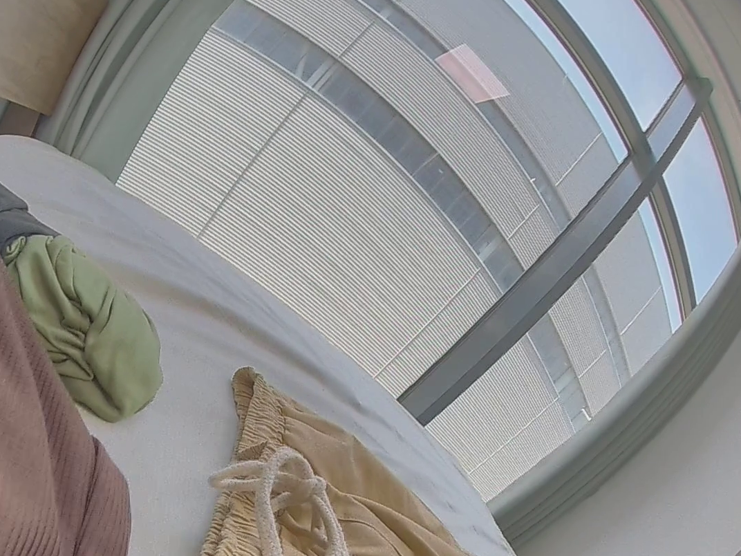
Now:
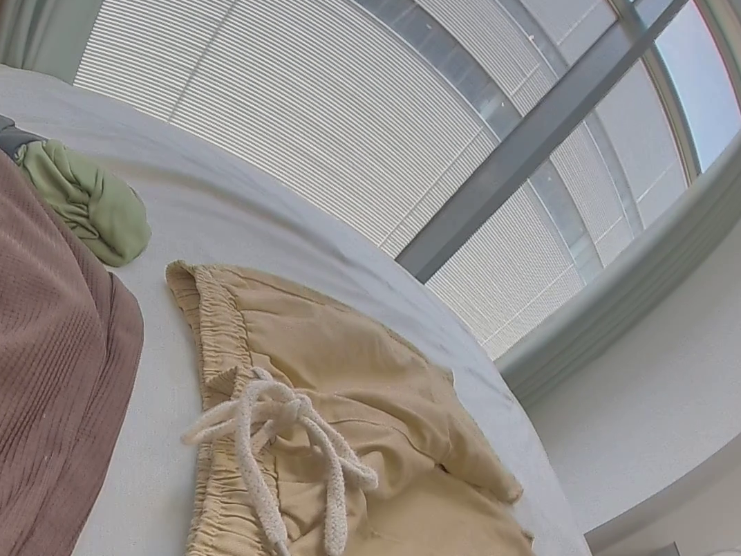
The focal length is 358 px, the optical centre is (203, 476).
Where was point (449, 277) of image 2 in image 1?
[449, 423]
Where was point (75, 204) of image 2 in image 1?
[70, 329]
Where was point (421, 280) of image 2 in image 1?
[423, 424]
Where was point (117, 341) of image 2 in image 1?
out of view
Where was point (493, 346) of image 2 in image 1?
[485, 491]
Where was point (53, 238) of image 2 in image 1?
[18, 387]
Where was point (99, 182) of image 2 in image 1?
[107, 304]
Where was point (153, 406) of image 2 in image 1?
out of view
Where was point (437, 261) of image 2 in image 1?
[438, 405]
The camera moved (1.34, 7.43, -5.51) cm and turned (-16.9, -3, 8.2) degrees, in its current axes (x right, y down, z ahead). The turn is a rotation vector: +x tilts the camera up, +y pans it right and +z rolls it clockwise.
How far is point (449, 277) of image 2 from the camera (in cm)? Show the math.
In image 1: (449, 423)
Lens distortion: too large to triangulate
Estimated depth ≈ 115.9 cm
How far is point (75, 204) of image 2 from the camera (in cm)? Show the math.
In image 1: (70, 329)
Lens distortion: too large to triangulate
Estimated depth ≈ 20.8 cm
